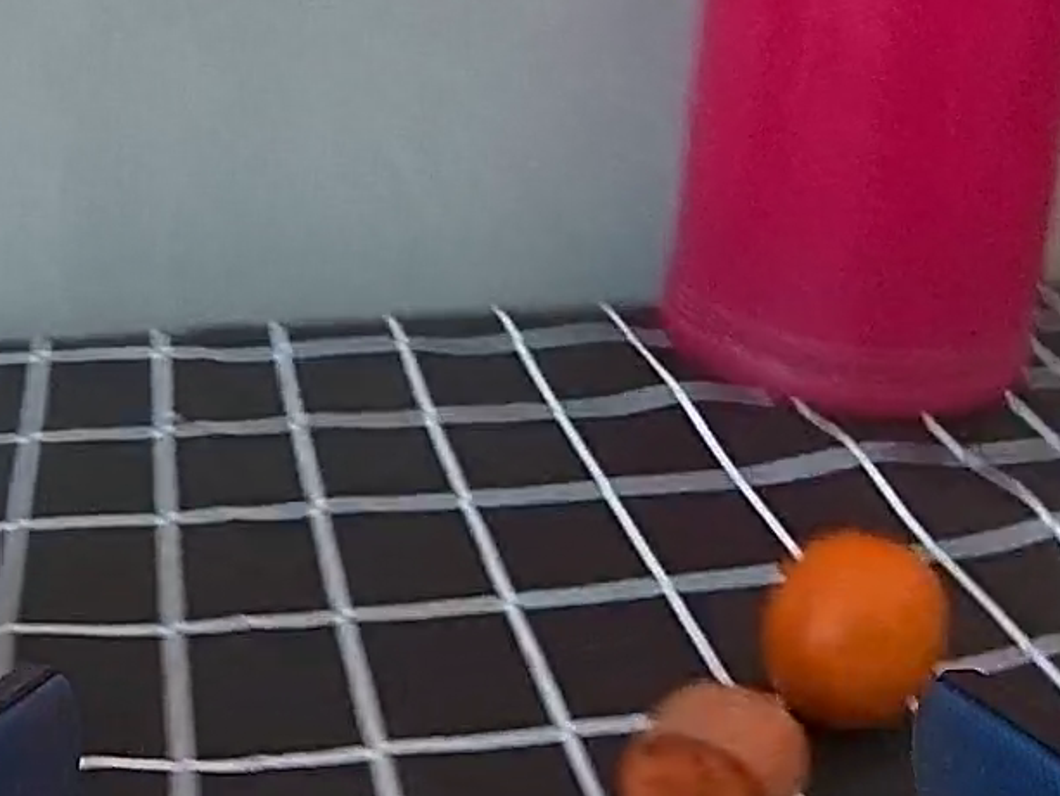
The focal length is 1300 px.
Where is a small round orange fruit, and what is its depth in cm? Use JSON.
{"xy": [860, 622], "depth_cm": 24.3}
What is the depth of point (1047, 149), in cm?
38.5
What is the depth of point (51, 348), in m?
0.399
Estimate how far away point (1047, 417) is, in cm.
39.8
